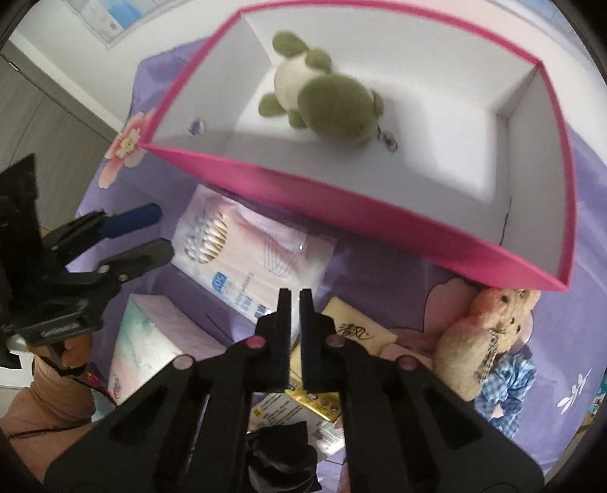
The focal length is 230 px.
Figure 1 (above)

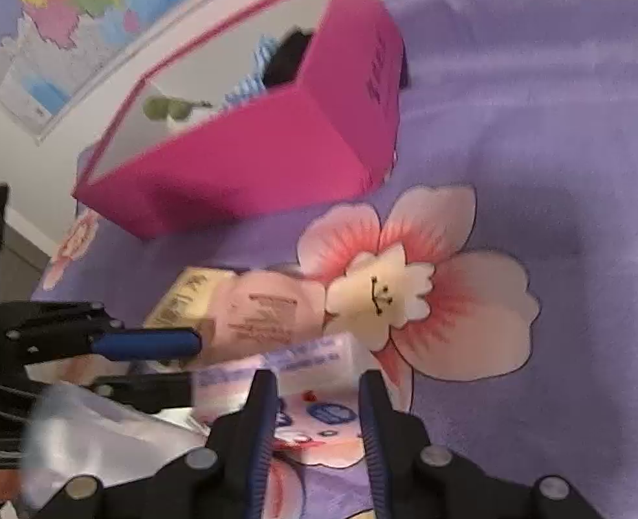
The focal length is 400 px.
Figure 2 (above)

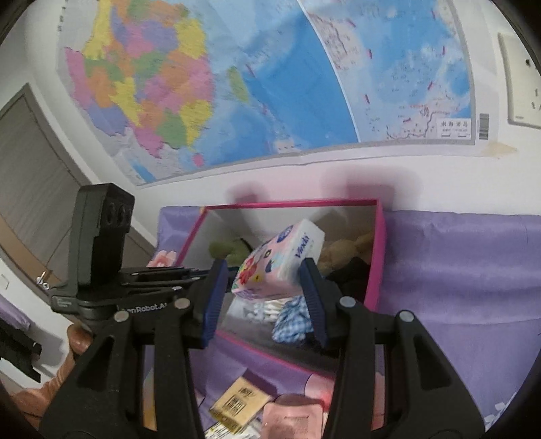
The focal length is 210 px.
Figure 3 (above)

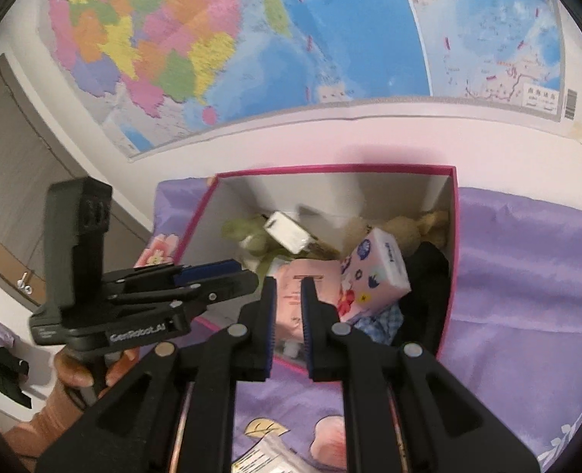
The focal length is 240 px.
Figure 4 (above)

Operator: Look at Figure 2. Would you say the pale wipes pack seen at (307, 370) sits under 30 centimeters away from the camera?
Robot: Yes
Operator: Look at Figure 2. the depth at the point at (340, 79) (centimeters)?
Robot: 20.9 centimeters
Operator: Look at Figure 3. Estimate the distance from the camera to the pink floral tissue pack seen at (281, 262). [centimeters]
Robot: 11.3 centimeters
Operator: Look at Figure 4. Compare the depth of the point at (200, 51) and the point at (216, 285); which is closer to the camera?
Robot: The point at (216, 285)
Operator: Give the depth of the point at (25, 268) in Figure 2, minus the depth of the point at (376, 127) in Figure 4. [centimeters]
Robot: 105.6 centimeters
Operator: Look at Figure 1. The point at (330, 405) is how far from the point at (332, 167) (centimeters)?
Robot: 17.9 centimeters
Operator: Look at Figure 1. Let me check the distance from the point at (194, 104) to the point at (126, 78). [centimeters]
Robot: 63.9 centimeters
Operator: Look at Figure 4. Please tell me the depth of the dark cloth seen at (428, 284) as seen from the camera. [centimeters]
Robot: 13.6 centimeters
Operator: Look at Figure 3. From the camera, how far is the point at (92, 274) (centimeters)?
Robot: 10.5 centimeters
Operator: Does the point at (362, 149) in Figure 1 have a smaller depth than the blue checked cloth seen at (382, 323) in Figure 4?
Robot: No
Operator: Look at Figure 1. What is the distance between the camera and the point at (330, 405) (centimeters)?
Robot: 12.1 centimeters
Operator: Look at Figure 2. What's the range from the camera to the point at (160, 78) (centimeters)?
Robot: 40.1 centimeters
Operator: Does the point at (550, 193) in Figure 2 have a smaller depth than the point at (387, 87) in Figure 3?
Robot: No
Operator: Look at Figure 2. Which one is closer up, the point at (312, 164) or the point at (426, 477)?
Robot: The point at (426, 477)
